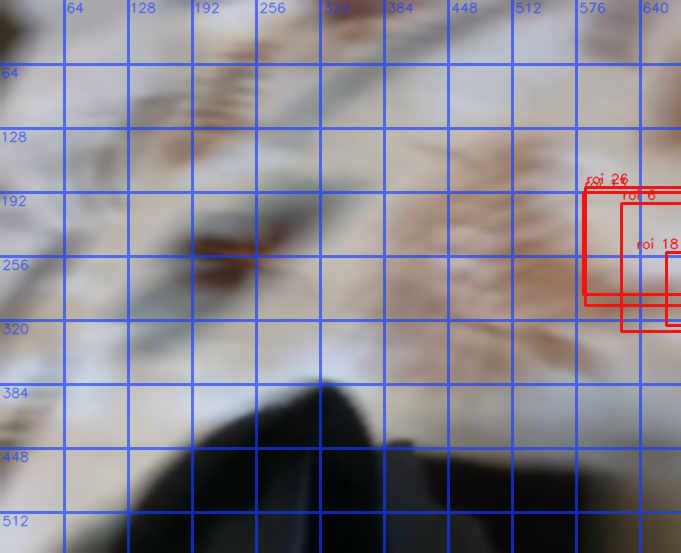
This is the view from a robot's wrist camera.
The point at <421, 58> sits 0.433 metres from the camera.
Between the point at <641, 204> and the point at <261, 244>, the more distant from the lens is the point at <261, 244>.
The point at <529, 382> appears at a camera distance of 0.227 metres.
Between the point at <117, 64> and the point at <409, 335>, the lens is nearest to the point at <409, 335>.
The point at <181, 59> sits 0.673 metres from the camera.
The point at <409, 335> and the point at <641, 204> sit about 0.114 metres from each other.
